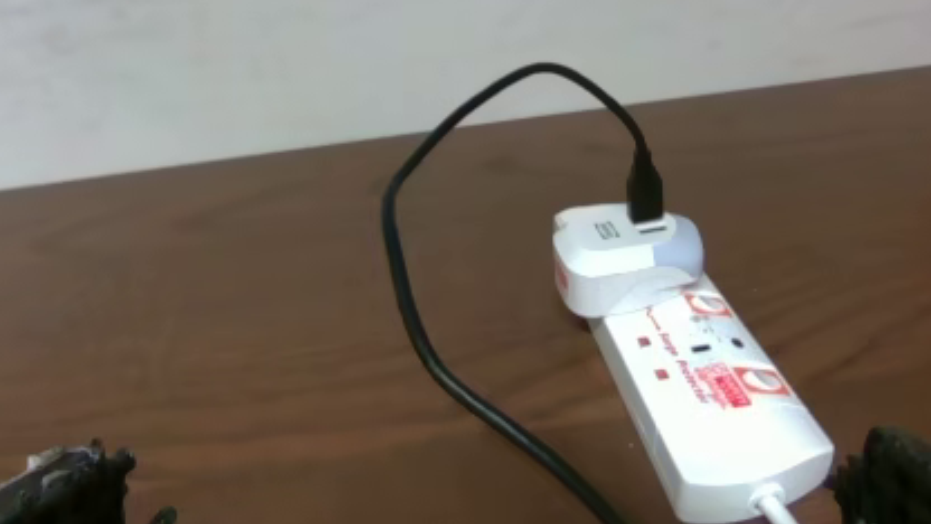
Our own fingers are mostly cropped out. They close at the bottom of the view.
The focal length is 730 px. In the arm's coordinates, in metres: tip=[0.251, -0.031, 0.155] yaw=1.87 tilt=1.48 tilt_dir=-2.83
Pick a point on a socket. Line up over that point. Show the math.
Socket: pixel (710, 381)
Spot straight below the gripper: below the image
Offset right in the image ≈ 0.086 m
Offset up in the image ≈ 0.167 m
Image right, in the arm's axes = (cos(yaw), sin(yaw)) = (cos(1.87), sin(1.87)) = (-0.295, 0.956)
Image up, in the arm's axes = (-sin(yaw), cos(yaw)) = (-0.956, -0.295)
Move = offset right · image right + offset up · image up = 0.086 · (-0.295, 0.956) + 0.167 · (-0.956, -0.295) = (-0.185, 0.033) m
New position = tip + move = (0.251, -0.031) + (-0.185, 0.033) = (0.066, 0.002) m
Length of the move = √((-0.185)² + 0.033²) = 0.188 m
Lined up to begin with (within 0.02 m)? 0.188 ≥ 0.02, so no
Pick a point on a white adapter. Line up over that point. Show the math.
White adapter: pixel (621, 258)
Spot straight below the gripper: below the image
Offset right in the image ≈ 0.059 m
Offset up in the image ≈ 0.227 m
Image right, in the arm's axes = (cos(yaw), sin(yaw)) = (cos(1.87), sin(1.87)) = (-0.295, 0.956)
Image up, in the arm's axes = (-sin(yaw), cos(yaw)) = (-0.956, -0.295)
Move = offset right · image right + offset up · image up = 0.059 · (-0.295, 0.956) + 0.227 · (-0.956, -0.295) = (-0.234, -0.011) m
New position = tip + move = (0.251, -0.031) + (-0.234, -0.011) = (0.017, -0.042) m
Length of the move = √((-0.234)² + (-0.011)²) = 0.234 m
Lined up to begin with (within 0.02 m)? 0.234 ≥ 0.02, so no
